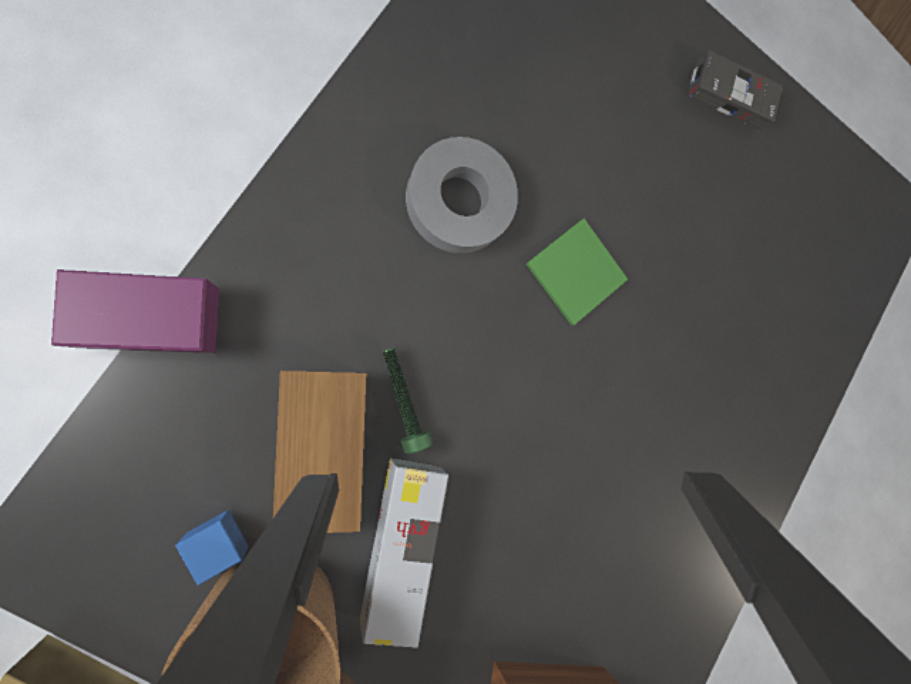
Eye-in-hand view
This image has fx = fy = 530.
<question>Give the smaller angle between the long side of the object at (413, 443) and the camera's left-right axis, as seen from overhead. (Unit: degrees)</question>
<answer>72°</answer>
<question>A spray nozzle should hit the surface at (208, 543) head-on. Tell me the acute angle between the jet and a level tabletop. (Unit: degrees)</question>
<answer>90°</answer>
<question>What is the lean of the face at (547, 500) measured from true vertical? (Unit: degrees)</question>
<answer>90°</answer>
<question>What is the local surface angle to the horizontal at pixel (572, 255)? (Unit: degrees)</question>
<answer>0°</answer>
